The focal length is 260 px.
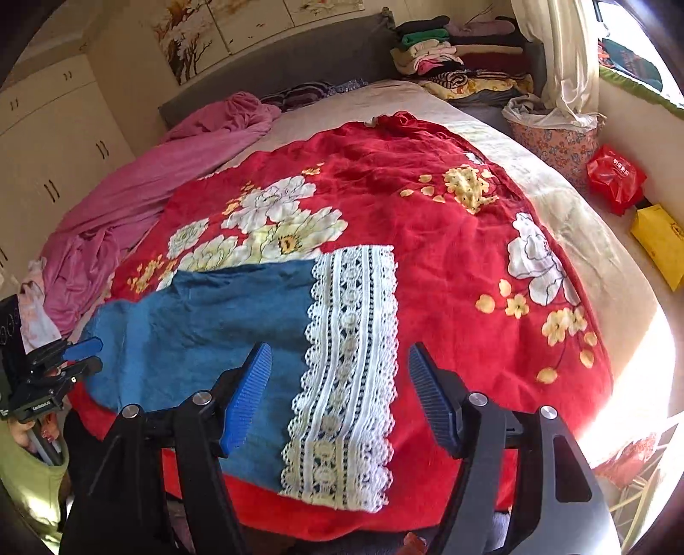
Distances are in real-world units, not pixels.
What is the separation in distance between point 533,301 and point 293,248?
272 millimetres

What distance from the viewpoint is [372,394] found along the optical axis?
0.157 m

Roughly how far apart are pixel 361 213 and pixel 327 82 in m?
1.871

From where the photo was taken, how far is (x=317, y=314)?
0.204 meters

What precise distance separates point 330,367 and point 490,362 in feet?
0.379

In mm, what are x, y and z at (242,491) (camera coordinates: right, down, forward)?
(-79, 171, 150)

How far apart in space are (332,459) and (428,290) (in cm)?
14.7

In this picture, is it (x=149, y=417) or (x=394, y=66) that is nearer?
(x=149, y=417)

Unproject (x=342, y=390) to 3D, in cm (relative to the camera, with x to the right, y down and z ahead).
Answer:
(0.2, 7.3, 16.3)

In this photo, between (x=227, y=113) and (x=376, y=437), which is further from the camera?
(x=227, y=113)

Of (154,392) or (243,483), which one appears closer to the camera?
(243,483)

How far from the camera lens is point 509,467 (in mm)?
101

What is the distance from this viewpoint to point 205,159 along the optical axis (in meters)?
0.820

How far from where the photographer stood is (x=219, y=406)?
0.234 ft

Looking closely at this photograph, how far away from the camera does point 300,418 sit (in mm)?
162

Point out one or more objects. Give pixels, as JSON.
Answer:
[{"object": "white lace hem", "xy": [351, 342]}, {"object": "red bag", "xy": [616, 179]}, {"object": "yellow bag", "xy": [658, 243]}]

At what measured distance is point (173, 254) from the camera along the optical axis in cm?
42.8

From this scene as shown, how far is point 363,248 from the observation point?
0.217m
